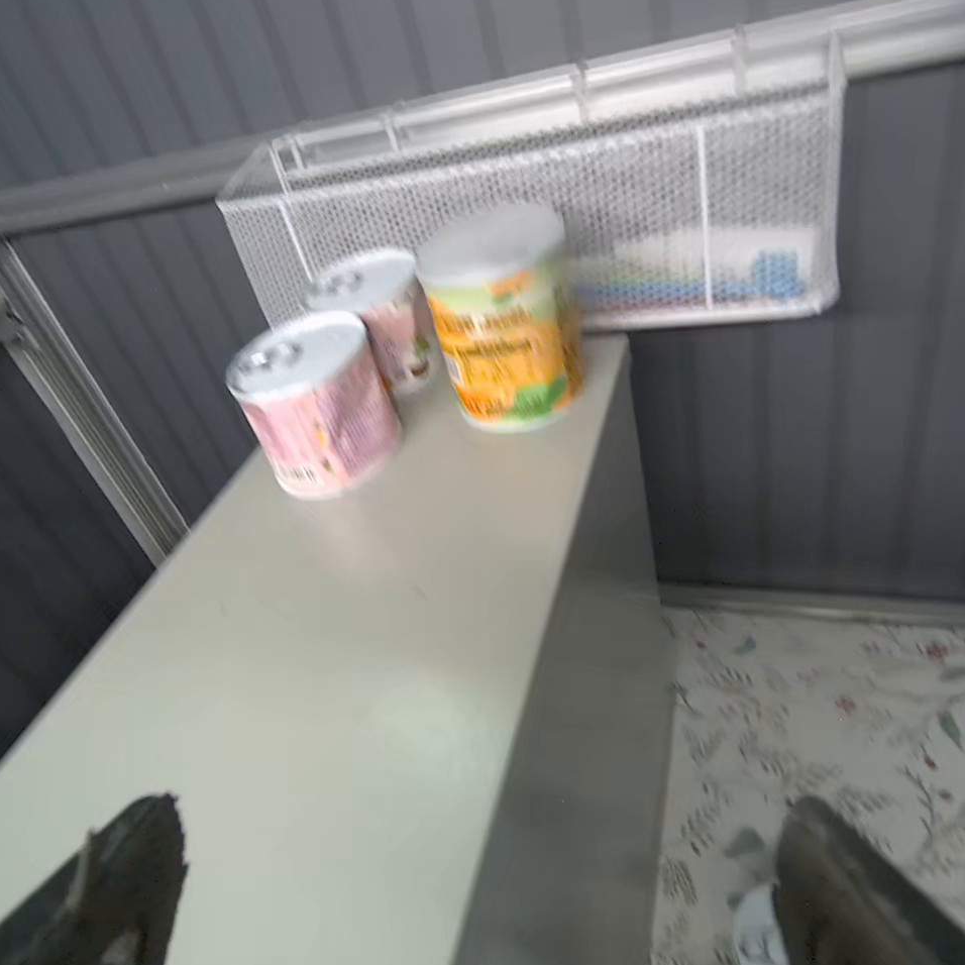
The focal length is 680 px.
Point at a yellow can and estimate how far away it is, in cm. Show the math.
Position in the image: (497, 284)
Edges: (436, 328), (574, 307)
Apparent span = √((574 − 436)² + (328 − 307)²) = 140 px
Real span ≈ 6.9 cm
Distance = focal length × real span ÷ apparent span = 680 × 6.9 ÷ 140 = 33.5 cm
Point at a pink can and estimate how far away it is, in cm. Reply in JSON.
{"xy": [308, 390], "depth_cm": 32.6}
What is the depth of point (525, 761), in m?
0.23
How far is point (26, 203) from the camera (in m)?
0.67
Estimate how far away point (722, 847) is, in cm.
50.7
